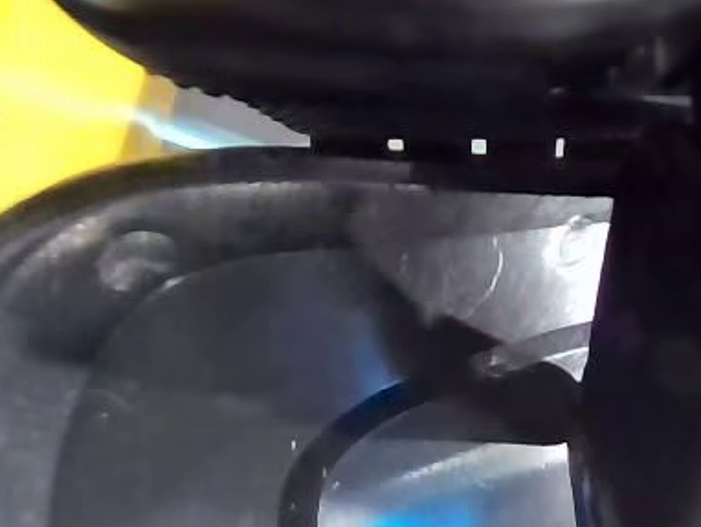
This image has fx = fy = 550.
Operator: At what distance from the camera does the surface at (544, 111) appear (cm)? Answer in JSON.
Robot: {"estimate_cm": 6.6}
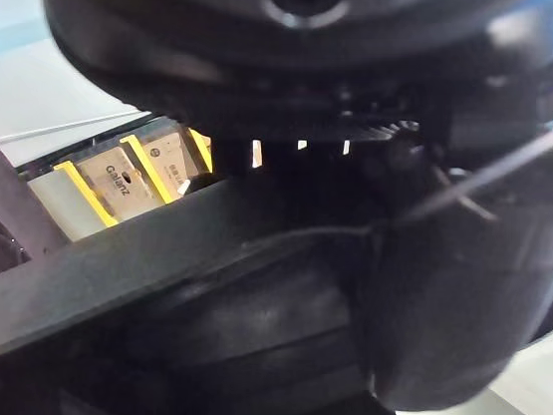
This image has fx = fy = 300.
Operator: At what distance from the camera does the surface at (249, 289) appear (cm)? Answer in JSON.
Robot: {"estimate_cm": 7.0}
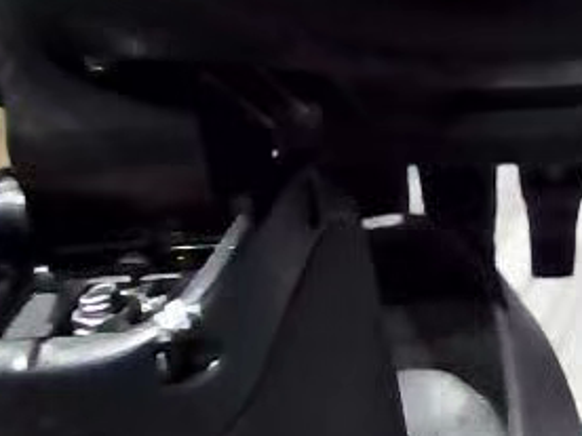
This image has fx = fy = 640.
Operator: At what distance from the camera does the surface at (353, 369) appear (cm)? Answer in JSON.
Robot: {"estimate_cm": 7.0}
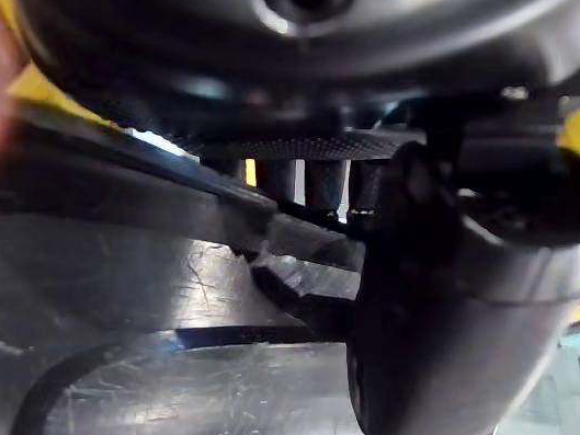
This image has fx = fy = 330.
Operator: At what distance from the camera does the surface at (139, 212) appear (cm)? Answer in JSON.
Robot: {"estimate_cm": 6.6}
